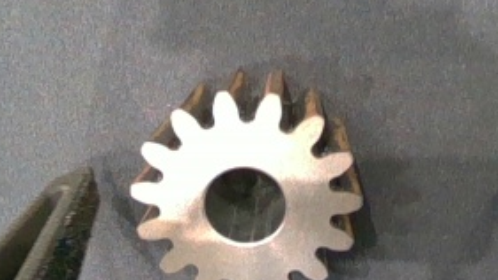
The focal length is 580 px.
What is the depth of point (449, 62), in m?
0.12
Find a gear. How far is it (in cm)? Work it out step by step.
Position in the image: (249, 208)
Endpoints: (145, 217), (352, 162)
Span in pixels = sqrt((352 - 145)^2 + (217 - 162)^2) = 214 px
Real span: about 4.1 cm
Distance = focal length * real span / span in pixels = 580 * 4.1 / 214 = 11.1 cm
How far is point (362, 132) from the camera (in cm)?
12.5
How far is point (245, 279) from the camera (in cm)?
11.3
